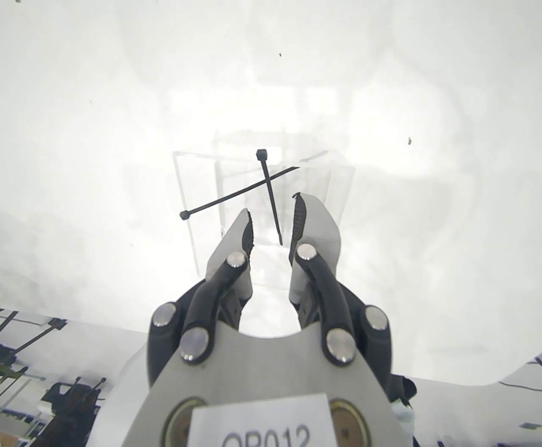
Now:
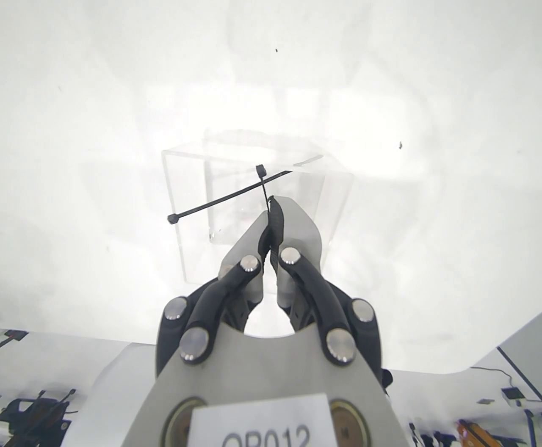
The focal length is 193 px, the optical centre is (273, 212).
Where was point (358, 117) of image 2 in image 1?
[365, 110]
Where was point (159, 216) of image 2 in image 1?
[174, 214]
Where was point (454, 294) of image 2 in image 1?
[481, 300]
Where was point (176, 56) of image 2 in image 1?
[186, 62]
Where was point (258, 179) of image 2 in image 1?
[264, 176]
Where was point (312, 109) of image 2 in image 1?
[317, 106]
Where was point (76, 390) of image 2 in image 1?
[106, 379]
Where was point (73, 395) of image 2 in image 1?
[104, 383]
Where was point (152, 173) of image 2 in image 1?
[167, 173]
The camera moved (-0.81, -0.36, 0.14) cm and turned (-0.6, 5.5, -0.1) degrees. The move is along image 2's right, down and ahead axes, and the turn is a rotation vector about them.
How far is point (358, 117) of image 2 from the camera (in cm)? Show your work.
Match in image 1: (365, 110)
Lens distortion: small
Without the rotation = (365, 110) rotated by (0.6, -5.5, 0.1) degrees = (344, 112)
Parallax in x = 344 - 358 = -14 px
Pixels from centre = 344 - 273 = 71 px
Depth = (focal length · move right - pixels from centre · move ahead) / parallax = (193 · (-0.81) - 71 · 0.14) / (-14) = (-156.33 - 9.94) / (-14) = -166.27 / (-14) = 11.9 cm
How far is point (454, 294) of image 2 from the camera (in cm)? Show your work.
Match in image 1: (481, 300)
Lens distortion: small
Without the rotation = (481, 300) rotated by (0.6, -5.5, 0.1) degrees = (444, 290)
Parallax in x = 444 - 454 = -10 px
Pixels from centre = 444 - 273 = 171 px
Depth = (focal length · move right - pixels from centre · move ahead) / parallax = (193 · (-0.81) - 171 · 0.14) / (-10) = (-156.33 - 23.94) / (-10) = -180.27 / (-10) = 18.0 cm
